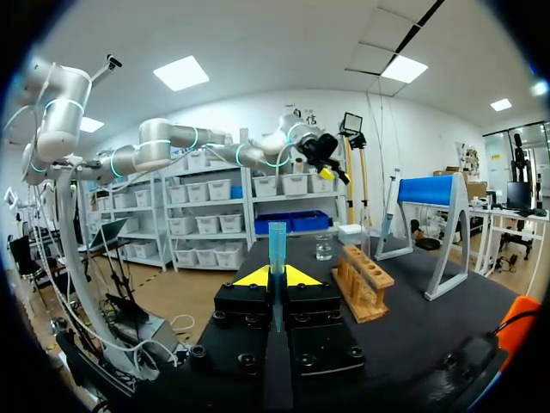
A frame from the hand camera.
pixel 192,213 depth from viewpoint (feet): 8.6
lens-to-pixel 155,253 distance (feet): 8.1
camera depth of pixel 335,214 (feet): 8.5
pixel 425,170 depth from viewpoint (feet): 8.1
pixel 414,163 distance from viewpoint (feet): 8.1
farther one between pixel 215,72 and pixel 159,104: pixel 159,104
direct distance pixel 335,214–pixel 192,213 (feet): 7.2
